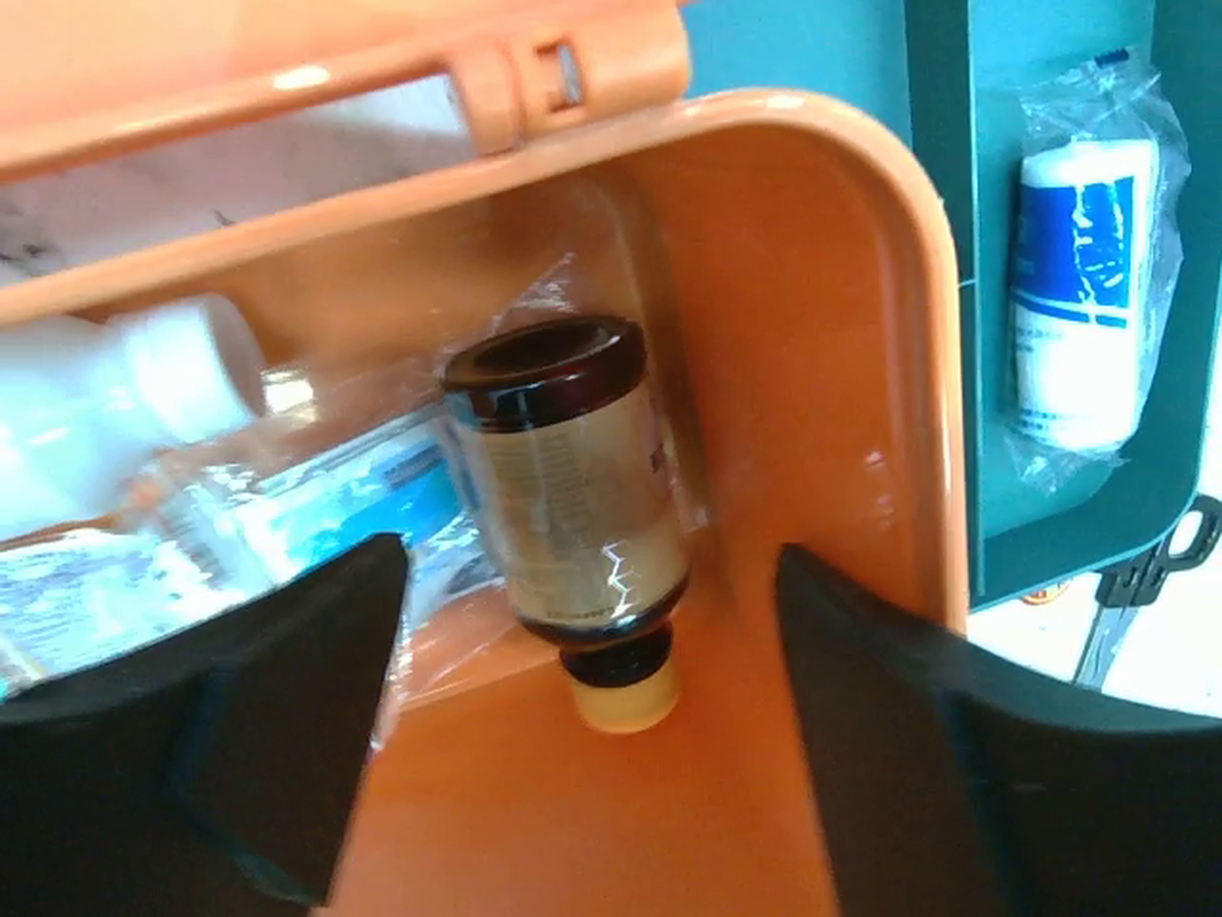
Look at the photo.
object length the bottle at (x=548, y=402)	10.3 cm
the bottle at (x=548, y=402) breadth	4.3 cm
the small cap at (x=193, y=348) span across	2.6 cm
